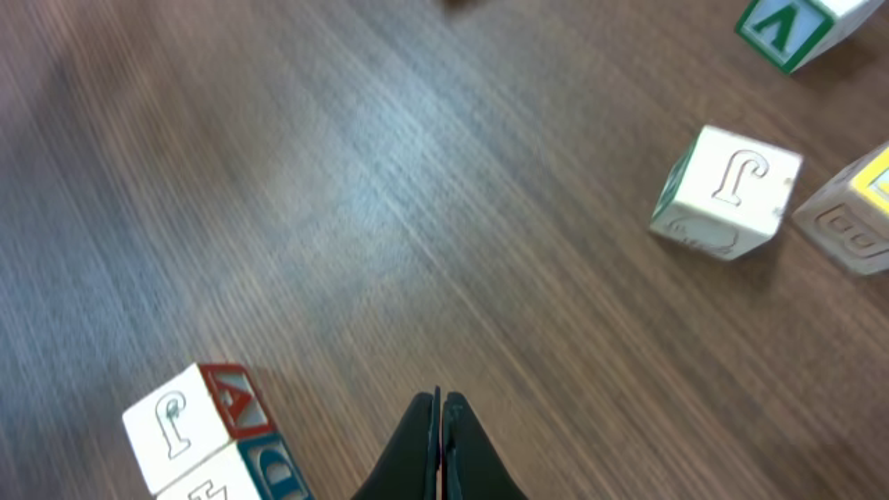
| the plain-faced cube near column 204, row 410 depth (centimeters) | 14 |
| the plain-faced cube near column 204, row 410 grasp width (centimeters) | 3 |
